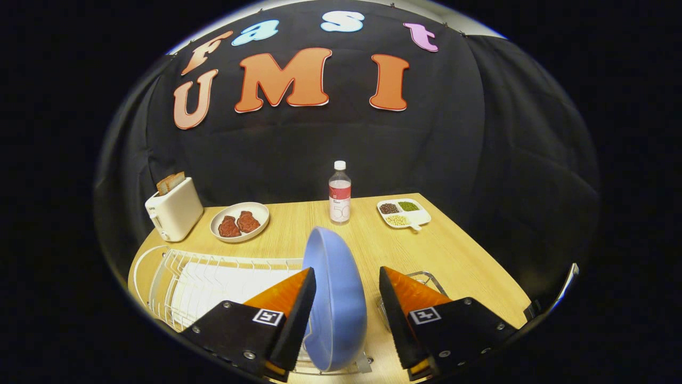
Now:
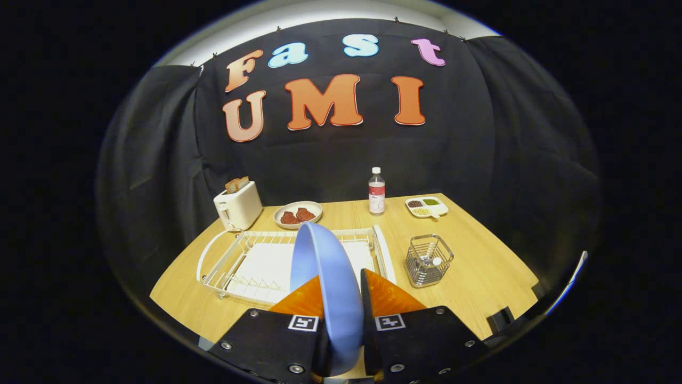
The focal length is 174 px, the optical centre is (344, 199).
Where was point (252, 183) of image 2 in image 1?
[188, 180]
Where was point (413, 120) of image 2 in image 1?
[392, 105]
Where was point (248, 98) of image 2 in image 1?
[199, 79]
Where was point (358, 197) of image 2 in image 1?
[318, 196]
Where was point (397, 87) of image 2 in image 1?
[377, 66]
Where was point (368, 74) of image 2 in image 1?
[344, 49]
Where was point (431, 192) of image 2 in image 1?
[407, 191]
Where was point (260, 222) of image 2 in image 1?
[198, 231]
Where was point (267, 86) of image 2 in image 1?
[223, 64]
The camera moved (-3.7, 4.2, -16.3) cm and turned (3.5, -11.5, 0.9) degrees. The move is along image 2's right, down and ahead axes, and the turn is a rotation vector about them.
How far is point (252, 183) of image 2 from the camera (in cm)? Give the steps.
In image 1: (188, 180)
Lens distortion: too large to triangulate
Estimated depth ~ 65.9 cm
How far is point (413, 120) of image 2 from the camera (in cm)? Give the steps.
In image 1: (392, 105)
Lens distortion: too large to triangulate
Estimated depth ~ 69.8 cm
